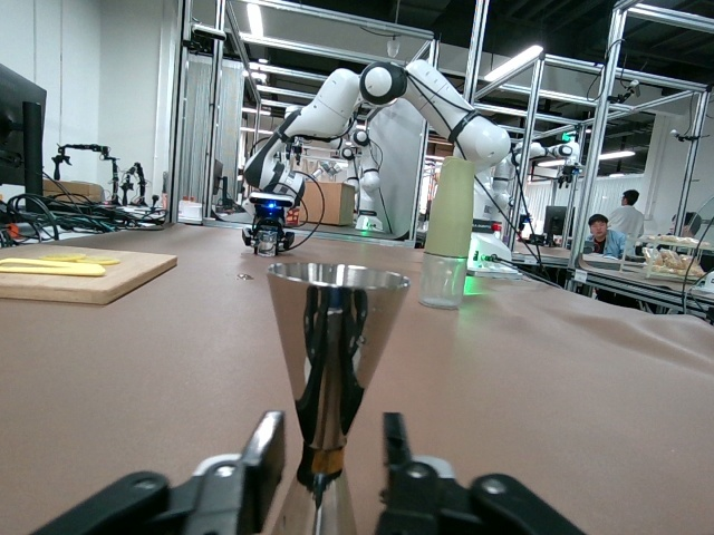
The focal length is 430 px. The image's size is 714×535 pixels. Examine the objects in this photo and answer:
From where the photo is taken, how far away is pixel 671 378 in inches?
17.58

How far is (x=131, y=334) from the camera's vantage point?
0.400m

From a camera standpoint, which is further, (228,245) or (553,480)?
(228,245)

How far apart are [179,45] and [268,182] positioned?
94.5 cm

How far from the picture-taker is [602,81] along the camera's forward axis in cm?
190.2

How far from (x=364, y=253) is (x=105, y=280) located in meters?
0.986

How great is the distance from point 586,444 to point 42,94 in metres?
1.767

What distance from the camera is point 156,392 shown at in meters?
0.292

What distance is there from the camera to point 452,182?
2.202ft

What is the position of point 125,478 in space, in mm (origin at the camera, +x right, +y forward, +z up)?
(-60, 109, -53)

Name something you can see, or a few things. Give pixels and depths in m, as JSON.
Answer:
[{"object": "silvery hourglass jigger", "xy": [335, 346], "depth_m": 0.123}]

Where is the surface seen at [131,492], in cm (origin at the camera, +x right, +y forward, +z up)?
(-5.6, 10.5, -5.4)

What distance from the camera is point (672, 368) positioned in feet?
1.589

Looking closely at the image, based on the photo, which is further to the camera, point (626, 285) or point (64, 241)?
point (626, 285)

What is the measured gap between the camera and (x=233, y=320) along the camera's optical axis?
1.593 ft

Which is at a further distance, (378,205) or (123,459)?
(378,205)

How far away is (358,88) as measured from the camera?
117.2 centimetres

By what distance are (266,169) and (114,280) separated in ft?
2.214
